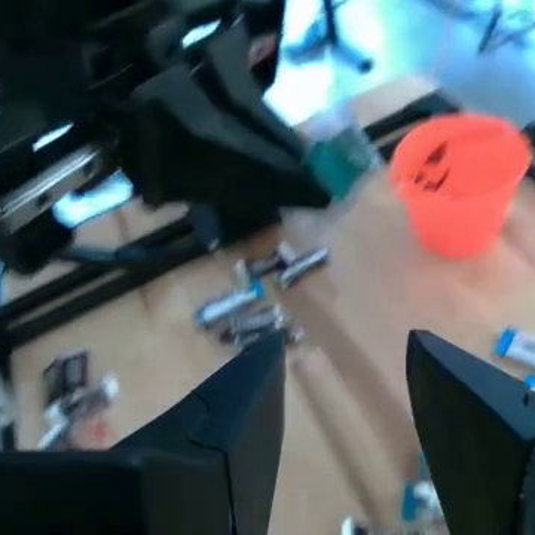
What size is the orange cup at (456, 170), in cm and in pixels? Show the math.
Physical size ~ 16.9 cm
Edge pixels: (424, 244), (480, 115)
Apparent size = sqrt((480 - 424)**2 + (244 - 115)**2) = 141 px
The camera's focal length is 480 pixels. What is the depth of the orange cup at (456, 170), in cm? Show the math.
Distance from the camera = focal length * physical size / apparent size = 480 * 16.9 / 141 = 57.5 cm
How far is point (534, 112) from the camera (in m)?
2.047
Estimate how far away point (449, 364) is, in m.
0.084
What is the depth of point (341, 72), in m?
2.502
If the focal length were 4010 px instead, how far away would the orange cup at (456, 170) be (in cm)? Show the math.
Distance from the camera = focal length * physical size / apparent size = 4010 * 16.9 / 141 = 480.6 cm
